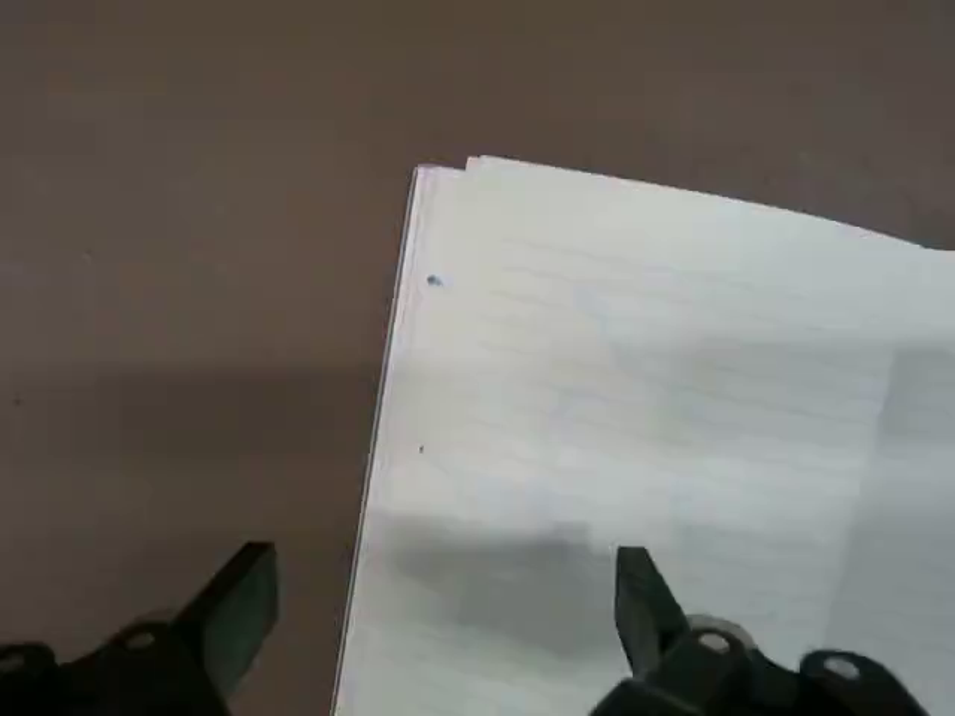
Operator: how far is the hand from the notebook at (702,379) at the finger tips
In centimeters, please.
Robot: 9.0 cm
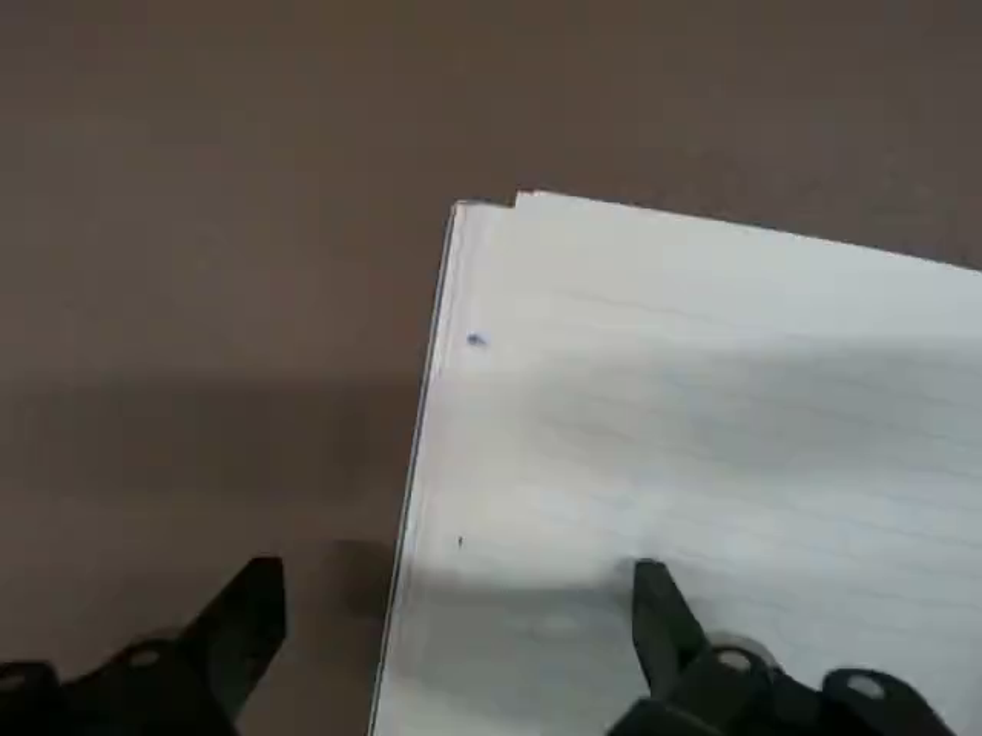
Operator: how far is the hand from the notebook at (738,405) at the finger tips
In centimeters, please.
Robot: 8.2 cm
